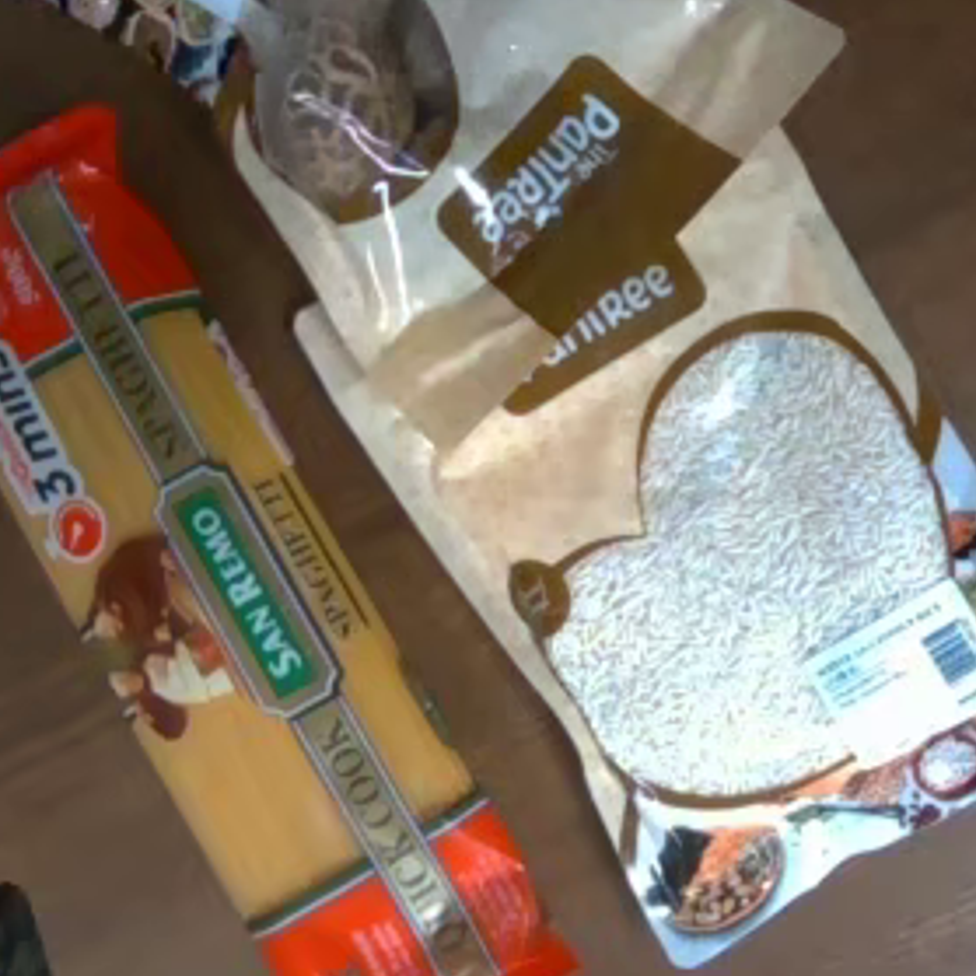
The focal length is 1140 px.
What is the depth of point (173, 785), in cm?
34.6
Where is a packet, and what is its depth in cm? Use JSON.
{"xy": [33, 274], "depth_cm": 34.2}
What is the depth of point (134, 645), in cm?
34.2
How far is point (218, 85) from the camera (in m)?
0.347
